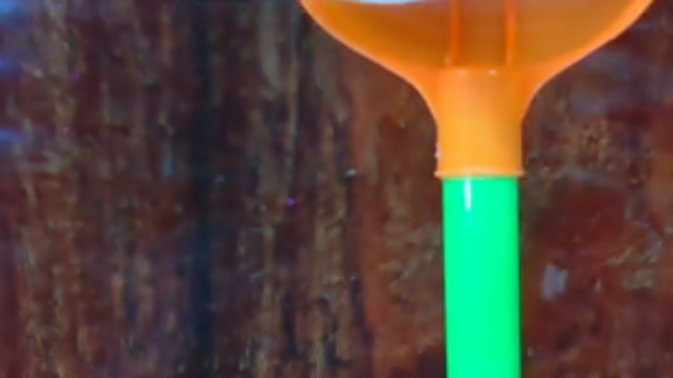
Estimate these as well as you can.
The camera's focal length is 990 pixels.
> Depth comparison between the surface at (438,212) and the surface at (533,58): which is farther?
The surface at (438,212)
> How far are the surface at (421,194) and the surface at (438,212) from each other?
About 0.009 m
> What distance separates the surface at (588,262) from the camera?
About 0.333 m
> What is the distance between the camera and the surface at (311,273)?
About 0.355 m
> Does the surface at (207,135) fall at a range of less than 0.7 m from the camera? Return a boolean.
True
> Less than 0.24 m from the camera: is that where the surface at (421,194) is? Return a boolean.
False
> How far away does the surface at (3,299) sit from the point where this was shot?
About 0.381 m
